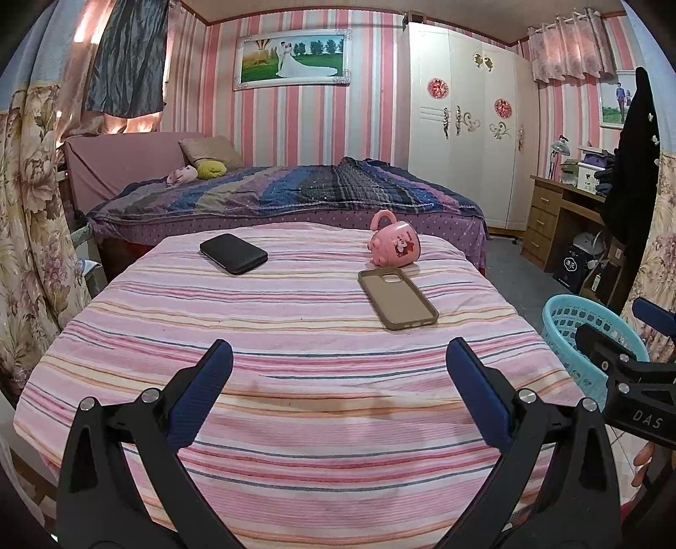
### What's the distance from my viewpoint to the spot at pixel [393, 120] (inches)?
100.9 inches

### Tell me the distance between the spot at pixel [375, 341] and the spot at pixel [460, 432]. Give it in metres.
0.142 metres

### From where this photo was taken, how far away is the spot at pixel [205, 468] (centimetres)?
13.4 centimetres

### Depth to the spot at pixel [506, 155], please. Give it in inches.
82.6 inches

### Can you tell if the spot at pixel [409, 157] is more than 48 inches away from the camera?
Yes

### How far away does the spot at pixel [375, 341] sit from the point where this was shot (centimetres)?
28.6 centimetres

